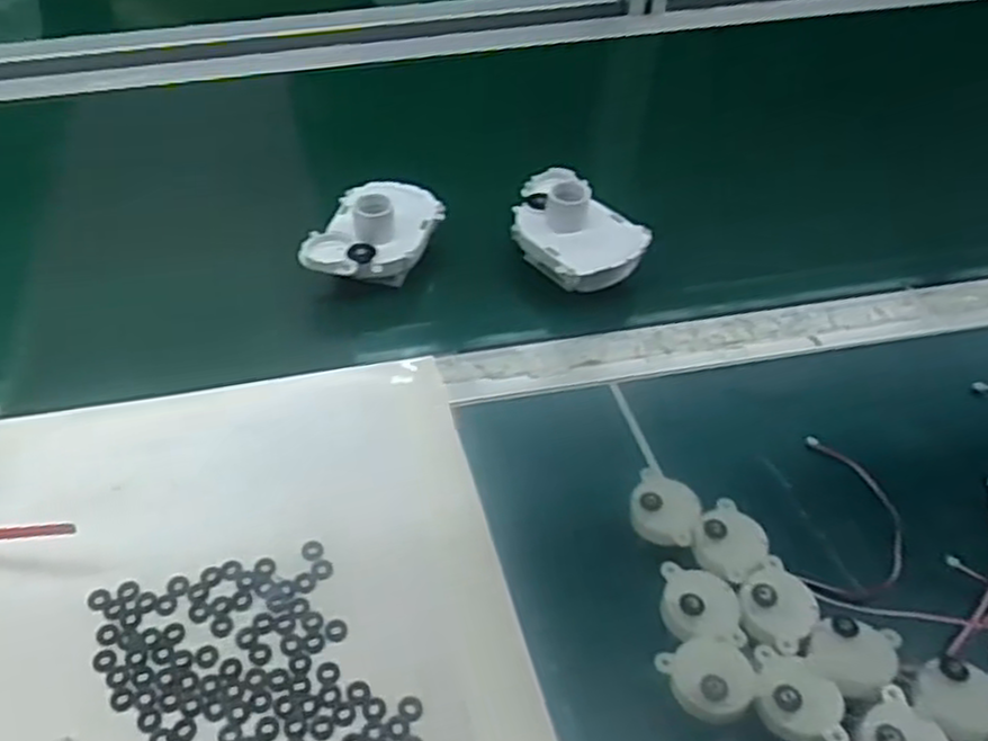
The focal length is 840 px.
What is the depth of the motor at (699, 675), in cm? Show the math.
Edge pixels: (688, 640), (736, 720)
Actual span: about 3.9 cm
Span in the image = sqrt((736 - 688)^2 + (720 - 640)^2) = 93 px
Depth = focal length * actual span / span in the image = 840 * 3.9 / 93 = 35.2 cm
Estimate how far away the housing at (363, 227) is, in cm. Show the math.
Edge pixels: (301, 242), (429, 242)
Actual span: about 8.8 cm
Span in the image = 429 - 301 = 128 px
Depth = focal length * actual span / span in the image = 840 * 8.8 / 128 = 57.8 cm
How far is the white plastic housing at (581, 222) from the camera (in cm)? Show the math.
Edge pixels: (521, 190), (630, 275)
Actual span: about 9.4 cm
Span in the image = sqrt((630 - 521)^2 + (275 - 190)^2) = 138 px
Depth = focal length * actual span / span in the image = 840 * 9.4 / 138 = 57.2 cm
